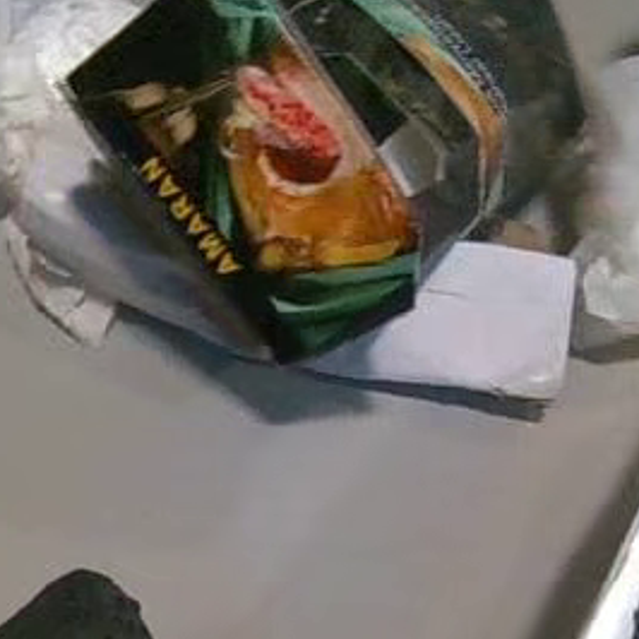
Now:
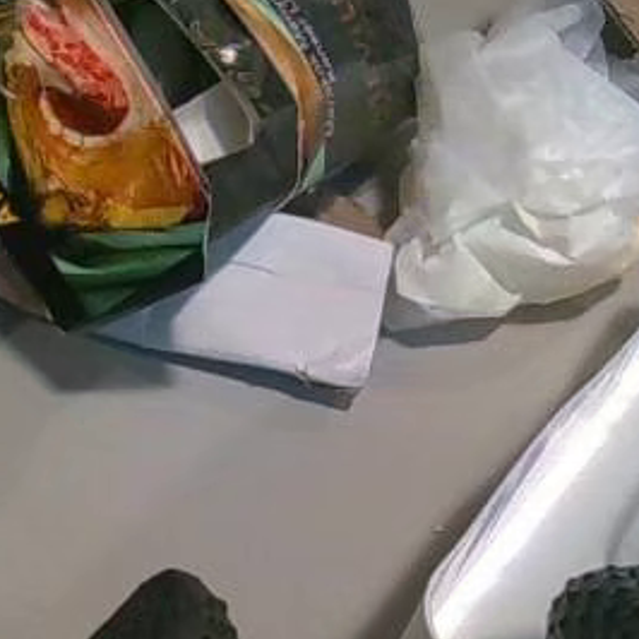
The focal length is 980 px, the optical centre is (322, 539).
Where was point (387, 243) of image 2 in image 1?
[570, 261]
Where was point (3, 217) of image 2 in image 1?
[225, 266]
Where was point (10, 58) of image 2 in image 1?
[232, 123]
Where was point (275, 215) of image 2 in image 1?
[458, 243]
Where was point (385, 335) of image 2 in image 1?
[573, 353]
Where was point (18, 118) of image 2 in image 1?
[239, 176]
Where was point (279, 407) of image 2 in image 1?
[476, 426]
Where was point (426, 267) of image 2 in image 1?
[614, 285]
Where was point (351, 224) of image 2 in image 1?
[530, 245]
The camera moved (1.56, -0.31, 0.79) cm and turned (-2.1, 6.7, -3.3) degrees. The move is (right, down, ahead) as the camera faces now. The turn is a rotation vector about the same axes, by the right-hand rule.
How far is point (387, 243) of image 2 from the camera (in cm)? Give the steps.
In image 1: (570, 261)
Lens distortion: small
Corrected for the turn = (570, 261) rotated by (2.1, -6.7, 3.3) degrees = (469, 240)
Shift in x = 469 - 387 = 82 px
Pixels from centre = 469 - 322 = 147 px
Depth = (focal length * move right - pixels from centre * move ahead) / shift = (980 * 1.56 - 147 * 0.79) / 82 = (1528.8 - 116.13) / 82 = 1412.67 / 82 = 17.2 cm
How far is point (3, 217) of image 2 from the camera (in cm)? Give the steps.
In image 1: (225, 266)
Lens distortion: small
Corrected for the turn = (225, 266) rotated by (2.1, -6.7, 3.3) degrees = (123, 213)
Shift in x = 123 - 3 = 120 px
Pixels from centre = 123 - 322 = -199 px
Depth = (focal length * move right - pixels from centre * move ahead) / shift = (980 * 1.56 - (-199) * 0.79) / 120 = (1528.8 - (-157.21)) / 120 = 1686.01 / 120 = 14.1 cm
